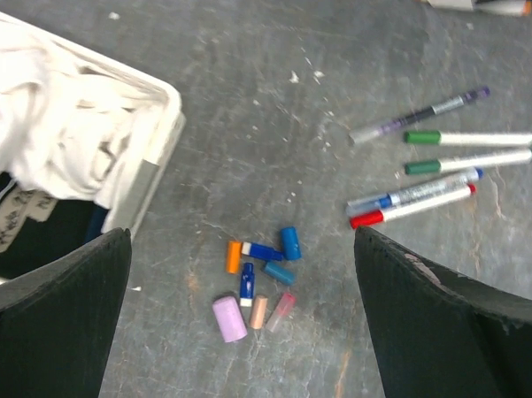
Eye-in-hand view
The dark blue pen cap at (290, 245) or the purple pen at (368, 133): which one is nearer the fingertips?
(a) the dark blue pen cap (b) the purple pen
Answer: a
